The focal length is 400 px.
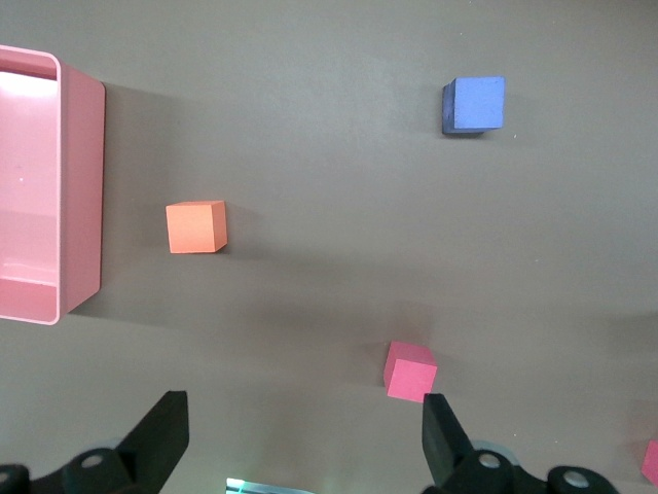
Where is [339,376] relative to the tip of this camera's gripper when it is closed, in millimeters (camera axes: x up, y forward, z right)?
(-131, 452, 22)

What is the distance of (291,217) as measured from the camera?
1.858 feet

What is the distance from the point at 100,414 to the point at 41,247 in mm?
280

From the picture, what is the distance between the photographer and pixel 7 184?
559 millimetres

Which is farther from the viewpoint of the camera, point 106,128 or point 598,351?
point 598,351

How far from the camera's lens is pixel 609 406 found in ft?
2.033

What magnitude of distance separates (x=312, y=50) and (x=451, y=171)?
247 millimetres

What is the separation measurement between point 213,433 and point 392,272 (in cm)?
39.0

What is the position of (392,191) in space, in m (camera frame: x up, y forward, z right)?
(0.083, 0.557, 0.084)

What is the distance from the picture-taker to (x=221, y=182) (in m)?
0.558

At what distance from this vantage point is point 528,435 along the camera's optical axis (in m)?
0.633

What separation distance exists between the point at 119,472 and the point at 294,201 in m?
0.479

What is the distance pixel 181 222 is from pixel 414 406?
443mm

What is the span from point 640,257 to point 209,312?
636 mm

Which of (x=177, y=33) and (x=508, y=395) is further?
(x=508, y=395)

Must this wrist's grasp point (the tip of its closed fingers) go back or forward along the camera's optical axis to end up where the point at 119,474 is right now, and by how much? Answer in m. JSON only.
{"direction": "back", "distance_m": 0.066}

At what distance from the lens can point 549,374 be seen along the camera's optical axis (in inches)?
24.03

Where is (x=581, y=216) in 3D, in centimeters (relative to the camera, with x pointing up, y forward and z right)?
(4.9, 56.0, 35.3)

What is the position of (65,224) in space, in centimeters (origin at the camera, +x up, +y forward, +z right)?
(3.2, 48.1, -32.5)

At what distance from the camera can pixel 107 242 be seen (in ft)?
1.900

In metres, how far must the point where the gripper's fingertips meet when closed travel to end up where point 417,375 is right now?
0.416

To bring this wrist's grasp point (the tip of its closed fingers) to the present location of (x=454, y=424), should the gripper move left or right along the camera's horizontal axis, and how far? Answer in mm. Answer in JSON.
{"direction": "right", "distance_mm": 48}

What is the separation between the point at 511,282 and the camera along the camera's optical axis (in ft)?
1.908

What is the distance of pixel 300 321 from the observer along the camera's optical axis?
59.9cm

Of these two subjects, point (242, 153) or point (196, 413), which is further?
point (196, 413)
